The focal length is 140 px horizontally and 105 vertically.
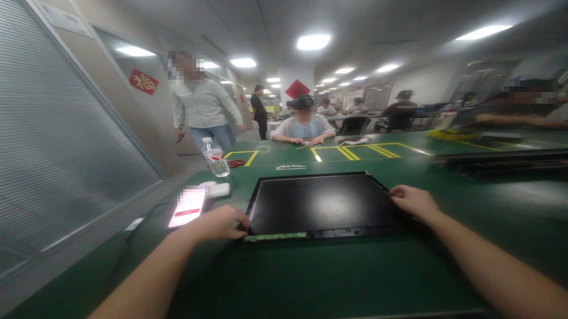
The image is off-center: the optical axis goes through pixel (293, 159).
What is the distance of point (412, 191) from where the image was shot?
1.159 feet

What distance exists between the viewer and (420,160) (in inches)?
28.42

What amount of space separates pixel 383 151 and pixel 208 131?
1712 mm

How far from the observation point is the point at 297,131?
1.266 meters

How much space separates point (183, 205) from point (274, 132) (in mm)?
1017

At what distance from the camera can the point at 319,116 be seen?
1.255 m

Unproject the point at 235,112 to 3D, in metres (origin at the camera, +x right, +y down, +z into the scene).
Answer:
(-0.598, -0.640, 1.432)

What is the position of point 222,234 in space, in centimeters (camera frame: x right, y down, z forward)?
(-14.1, 19.7, 27.2)

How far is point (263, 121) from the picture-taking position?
120.43 inches

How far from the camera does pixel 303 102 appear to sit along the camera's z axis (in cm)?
110.2

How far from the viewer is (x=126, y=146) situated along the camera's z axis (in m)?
1.483

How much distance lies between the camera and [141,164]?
158.7 centimetres

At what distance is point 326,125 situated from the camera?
1292 mm

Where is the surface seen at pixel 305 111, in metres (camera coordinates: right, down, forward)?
(0.090, -0.511, 1.114)

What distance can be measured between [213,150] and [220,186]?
7.69 inches
